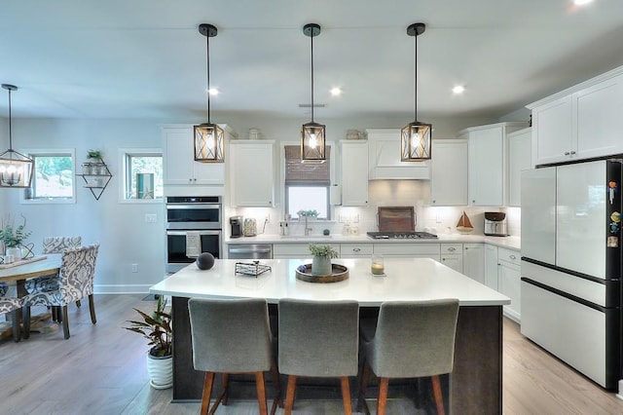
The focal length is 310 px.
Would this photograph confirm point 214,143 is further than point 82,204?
No

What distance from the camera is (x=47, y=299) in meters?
3.28

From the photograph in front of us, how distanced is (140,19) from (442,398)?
10.8 feet

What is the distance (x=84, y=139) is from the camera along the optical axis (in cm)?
480

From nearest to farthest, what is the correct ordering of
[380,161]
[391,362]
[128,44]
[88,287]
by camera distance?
[391,362], [128,44], [88,287], [380,161]

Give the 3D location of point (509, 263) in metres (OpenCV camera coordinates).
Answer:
(2.39, 0.67, 3.69)

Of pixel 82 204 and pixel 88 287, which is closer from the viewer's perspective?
pixel 88 287

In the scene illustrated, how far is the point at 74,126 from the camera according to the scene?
15.7 feet

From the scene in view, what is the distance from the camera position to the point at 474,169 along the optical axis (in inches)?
176

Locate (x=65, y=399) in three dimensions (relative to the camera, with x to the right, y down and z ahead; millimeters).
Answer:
(-1841, 1440, 2295)

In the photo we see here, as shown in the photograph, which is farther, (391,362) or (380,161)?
(380,161)

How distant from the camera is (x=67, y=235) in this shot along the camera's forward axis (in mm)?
4809

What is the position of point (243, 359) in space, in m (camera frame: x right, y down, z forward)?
(-0.38, 0.86, 1.72)

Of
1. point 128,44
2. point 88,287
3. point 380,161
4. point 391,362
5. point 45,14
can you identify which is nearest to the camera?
point 391,362

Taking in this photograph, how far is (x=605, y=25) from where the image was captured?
2277 mm

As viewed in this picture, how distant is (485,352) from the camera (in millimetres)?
1947

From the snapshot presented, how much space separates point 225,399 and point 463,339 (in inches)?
67.1

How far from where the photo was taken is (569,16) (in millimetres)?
2148

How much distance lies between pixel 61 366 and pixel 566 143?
16.3 ft

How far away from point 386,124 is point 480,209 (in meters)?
2.02

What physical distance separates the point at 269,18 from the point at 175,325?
2.27m

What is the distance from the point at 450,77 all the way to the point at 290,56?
1.72 metres

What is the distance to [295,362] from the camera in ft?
5.47
